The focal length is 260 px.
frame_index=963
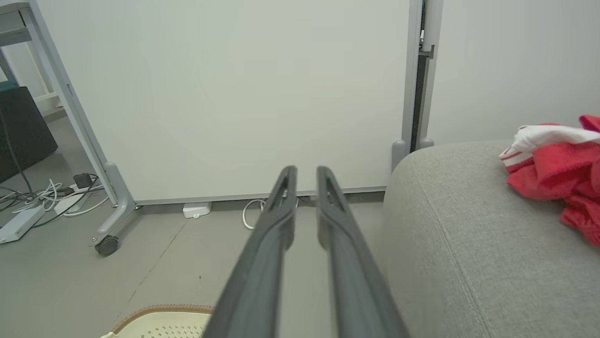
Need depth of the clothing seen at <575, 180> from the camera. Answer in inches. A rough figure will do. ~9 inches
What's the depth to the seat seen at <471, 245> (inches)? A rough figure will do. ~11 inches
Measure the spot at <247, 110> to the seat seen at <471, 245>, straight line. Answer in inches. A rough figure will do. ~25 inches
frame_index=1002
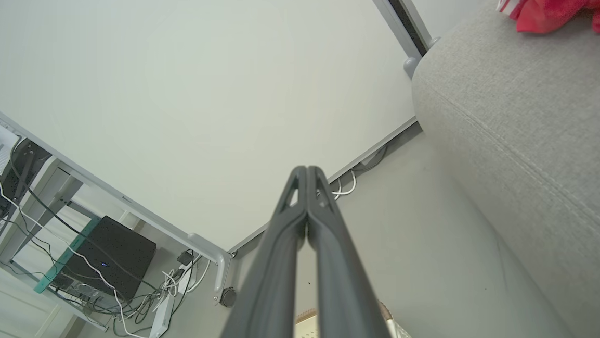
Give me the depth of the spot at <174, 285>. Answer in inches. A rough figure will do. ~55 inches
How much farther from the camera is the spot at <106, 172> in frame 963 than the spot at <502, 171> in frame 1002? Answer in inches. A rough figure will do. 26 inches
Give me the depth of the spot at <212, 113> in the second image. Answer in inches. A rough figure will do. ~29 inches
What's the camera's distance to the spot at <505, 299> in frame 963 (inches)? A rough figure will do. ~9 inches
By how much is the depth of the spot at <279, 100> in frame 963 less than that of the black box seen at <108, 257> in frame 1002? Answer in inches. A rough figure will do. 42 inches
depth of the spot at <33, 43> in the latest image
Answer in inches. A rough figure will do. ~24 inches
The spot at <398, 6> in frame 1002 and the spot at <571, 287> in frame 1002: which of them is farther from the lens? The spot at <398, 6> in frame 1002
